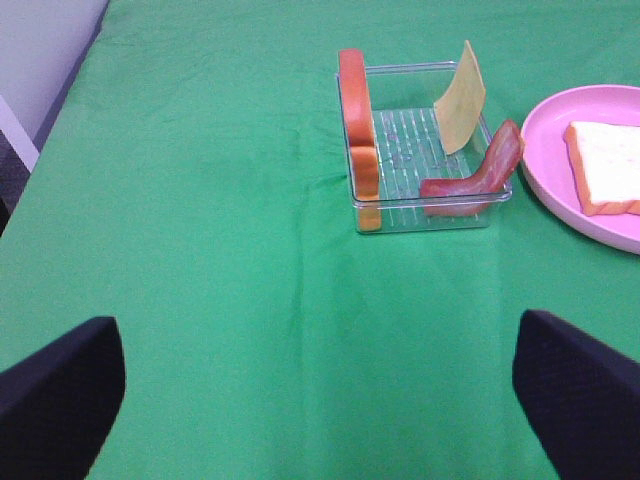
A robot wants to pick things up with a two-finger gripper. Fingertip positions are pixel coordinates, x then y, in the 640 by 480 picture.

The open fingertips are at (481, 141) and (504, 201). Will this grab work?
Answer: No

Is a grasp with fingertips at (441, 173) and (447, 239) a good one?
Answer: Yes

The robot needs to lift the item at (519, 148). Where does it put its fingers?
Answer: [[416, 175], [428, 234]]

